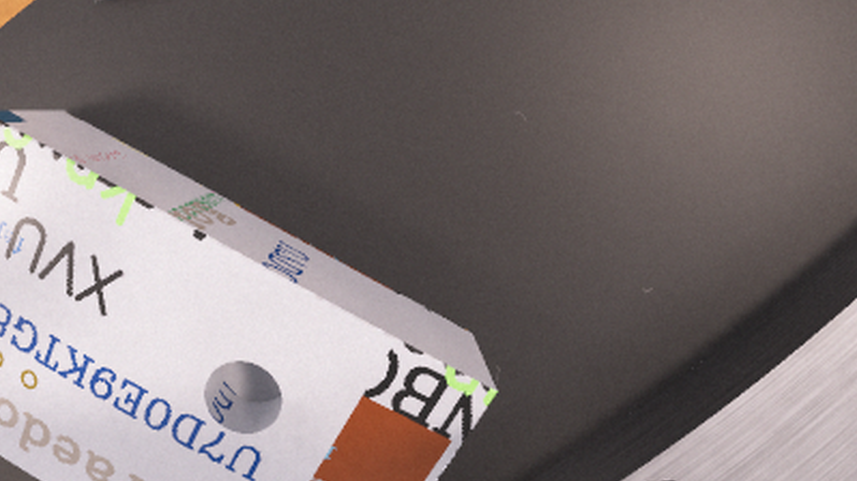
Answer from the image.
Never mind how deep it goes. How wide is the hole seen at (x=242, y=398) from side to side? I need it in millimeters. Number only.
18

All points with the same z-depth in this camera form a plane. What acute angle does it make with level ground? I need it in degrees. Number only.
11

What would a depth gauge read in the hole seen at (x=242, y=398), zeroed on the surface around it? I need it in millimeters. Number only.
18

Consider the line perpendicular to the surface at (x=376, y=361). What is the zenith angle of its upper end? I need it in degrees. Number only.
0

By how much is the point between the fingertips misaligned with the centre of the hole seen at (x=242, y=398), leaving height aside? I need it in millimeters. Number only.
28

